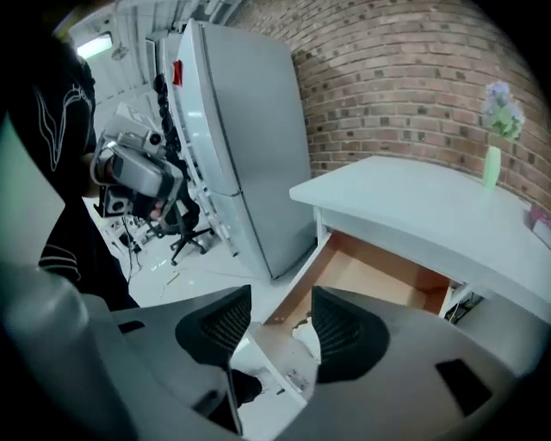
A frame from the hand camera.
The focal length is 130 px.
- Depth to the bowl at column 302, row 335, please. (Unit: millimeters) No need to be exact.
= Not visible.
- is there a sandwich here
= No.
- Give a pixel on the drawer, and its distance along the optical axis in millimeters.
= column 380, row 271, 285 mm
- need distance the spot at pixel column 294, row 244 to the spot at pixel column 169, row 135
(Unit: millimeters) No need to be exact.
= 1399
